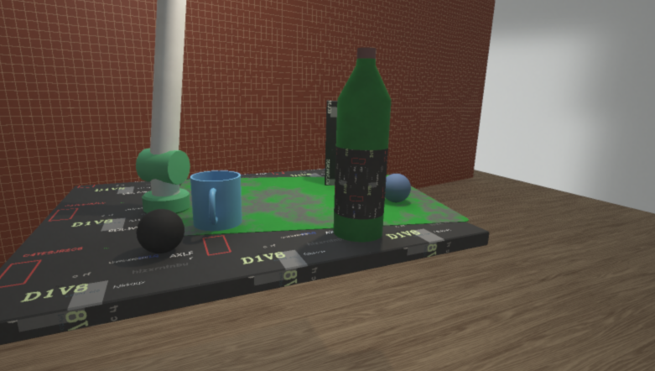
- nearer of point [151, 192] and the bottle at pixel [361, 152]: the bottle at pixel [361, 152]
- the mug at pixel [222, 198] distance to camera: 61.0 cm
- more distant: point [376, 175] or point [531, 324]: point [531, 324]
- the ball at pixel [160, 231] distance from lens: 49.8 cm
